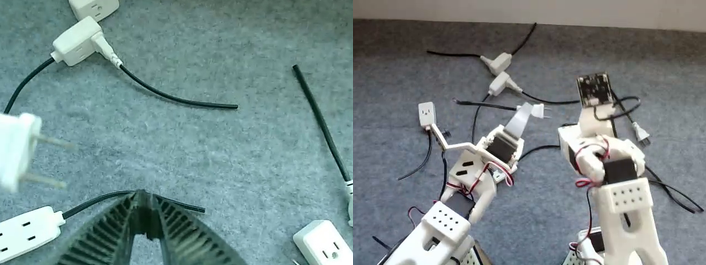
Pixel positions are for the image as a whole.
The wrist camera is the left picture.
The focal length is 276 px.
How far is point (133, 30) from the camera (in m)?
0.310
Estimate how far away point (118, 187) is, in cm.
25.3
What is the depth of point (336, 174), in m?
0.261
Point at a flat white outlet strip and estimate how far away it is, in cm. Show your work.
Location: (22, 234)
Endpoints: (19, 215), (33, 249)
Size in pixels = √((33 - 19)² + (249 - 215)²) = 37 px
Actual size ≈ 3.0 cm
Distance from the camera = focal length · actual size / size in pixels = 276 · 3.0 / 37 = 22.4 cm
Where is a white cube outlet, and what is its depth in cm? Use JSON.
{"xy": [327, 245], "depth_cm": 22.1}
